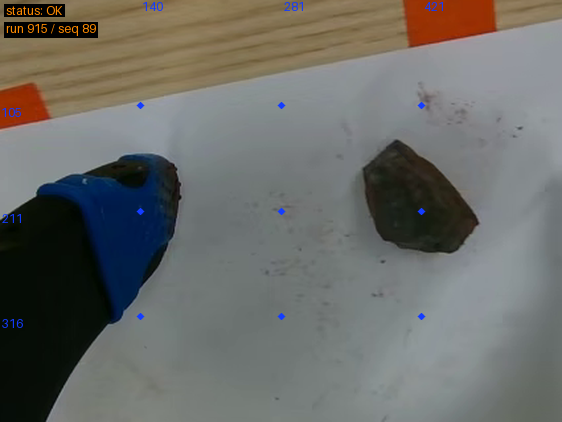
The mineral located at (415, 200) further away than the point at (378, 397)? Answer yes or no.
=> No.
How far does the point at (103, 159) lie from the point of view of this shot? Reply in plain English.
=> The estimated depth of the point at (103, 159) from the camera is 12.3 cm.
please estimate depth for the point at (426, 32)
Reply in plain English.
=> The point at (426, 32) sits 10.9 cm from the camera.
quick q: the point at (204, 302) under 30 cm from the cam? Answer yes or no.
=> Yes.
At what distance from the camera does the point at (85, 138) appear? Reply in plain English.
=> From where the picture was taken, the point at (85, 138) is about 12.2 cm away.
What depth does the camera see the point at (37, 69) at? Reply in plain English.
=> From the lens, the point at (37, 69) is about 11.7 cm away.
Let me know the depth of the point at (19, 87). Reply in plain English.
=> Seen from the camera, the point at (19, 87) lies at a depth of 11.9 cm.
